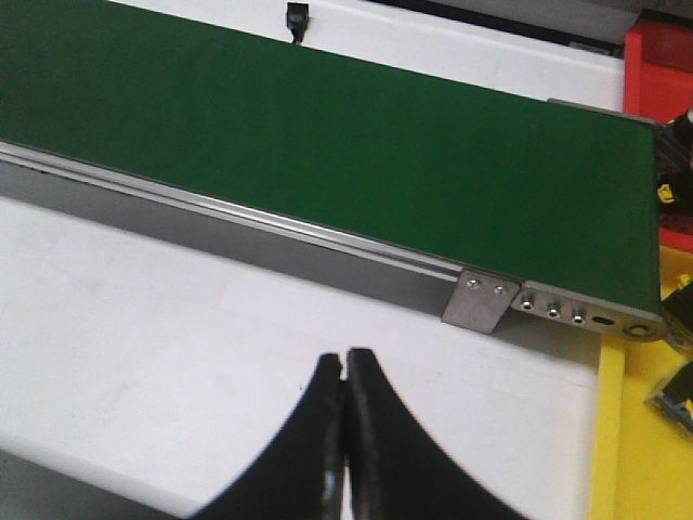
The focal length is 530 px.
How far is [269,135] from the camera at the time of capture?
34.8 cm

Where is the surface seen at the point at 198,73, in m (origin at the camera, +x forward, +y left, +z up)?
(0.377, 0.101, 0.122)

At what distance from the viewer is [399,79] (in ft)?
1.249

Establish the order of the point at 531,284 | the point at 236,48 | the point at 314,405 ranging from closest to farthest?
1. the point at 314,405
2. the point at 531,284
3. the point at 236,48

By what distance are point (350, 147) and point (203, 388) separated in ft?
0.582

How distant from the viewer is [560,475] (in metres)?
0.311

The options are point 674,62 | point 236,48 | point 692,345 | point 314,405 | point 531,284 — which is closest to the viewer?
point 314,405

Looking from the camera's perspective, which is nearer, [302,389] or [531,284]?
[531,284]

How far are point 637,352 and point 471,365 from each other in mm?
110

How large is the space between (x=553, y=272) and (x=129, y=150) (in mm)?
266

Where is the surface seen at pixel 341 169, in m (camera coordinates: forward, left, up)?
(0.336, 0.001, 0.049)

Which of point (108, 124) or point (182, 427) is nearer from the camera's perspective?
point (182, 427)

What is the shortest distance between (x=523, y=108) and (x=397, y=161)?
10.2cm

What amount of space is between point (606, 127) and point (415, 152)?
0.134m

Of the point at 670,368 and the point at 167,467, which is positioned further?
the point at 670,368

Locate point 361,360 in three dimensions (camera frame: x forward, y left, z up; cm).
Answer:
(10.8, -0.4, -2.3)

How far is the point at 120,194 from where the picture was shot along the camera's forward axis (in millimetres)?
343

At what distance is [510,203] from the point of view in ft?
1.074

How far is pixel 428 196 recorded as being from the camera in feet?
1.076

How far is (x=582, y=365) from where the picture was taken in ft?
1.135

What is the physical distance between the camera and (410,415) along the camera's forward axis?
3.40 inches

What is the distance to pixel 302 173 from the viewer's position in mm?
333

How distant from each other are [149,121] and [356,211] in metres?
0.150
